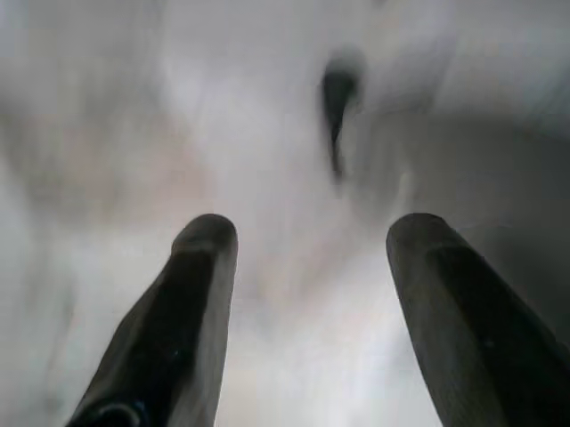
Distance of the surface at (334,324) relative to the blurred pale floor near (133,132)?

~486 mm

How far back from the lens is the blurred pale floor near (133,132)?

~606 mm

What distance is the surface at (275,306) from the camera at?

~666 mm

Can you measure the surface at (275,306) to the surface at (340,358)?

~164 mm

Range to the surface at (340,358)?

~690 mm

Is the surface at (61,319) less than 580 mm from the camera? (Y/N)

N

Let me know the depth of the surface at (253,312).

~670 mm

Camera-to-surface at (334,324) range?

~671 mm

